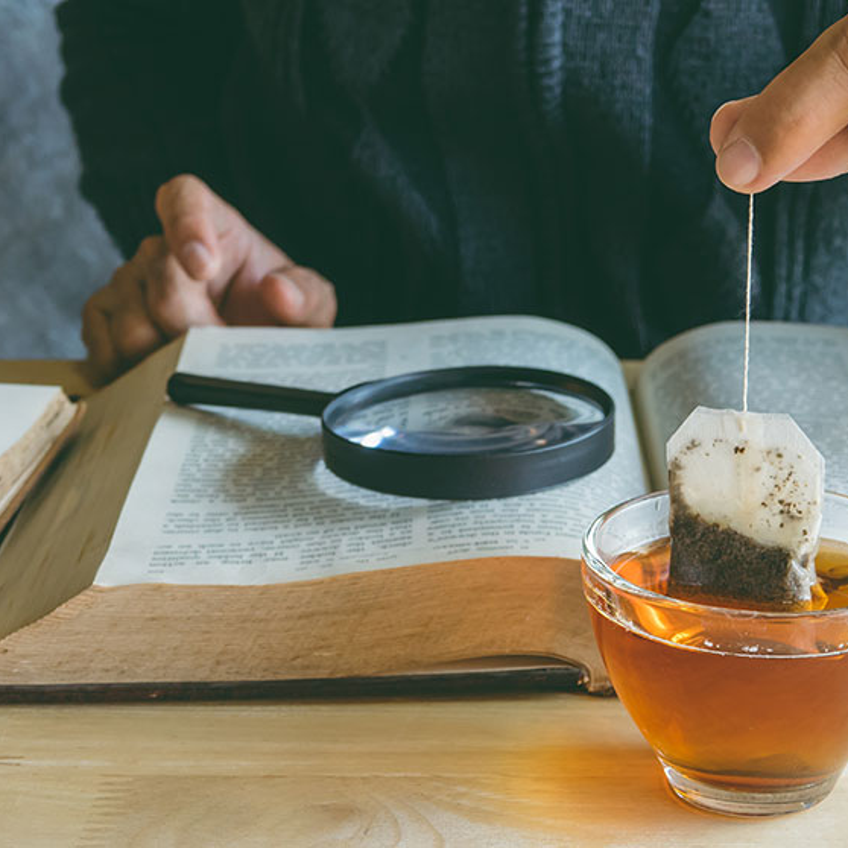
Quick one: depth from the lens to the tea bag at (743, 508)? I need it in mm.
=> 408
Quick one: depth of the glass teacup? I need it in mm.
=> 384
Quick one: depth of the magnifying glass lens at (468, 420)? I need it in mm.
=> 576
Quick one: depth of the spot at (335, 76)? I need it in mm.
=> 794
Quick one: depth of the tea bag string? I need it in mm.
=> 408
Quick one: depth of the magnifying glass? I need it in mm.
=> 571
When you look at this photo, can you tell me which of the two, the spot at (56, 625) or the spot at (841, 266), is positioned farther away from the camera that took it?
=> spot at (841, 266)
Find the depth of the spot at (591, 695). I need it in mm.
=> 454
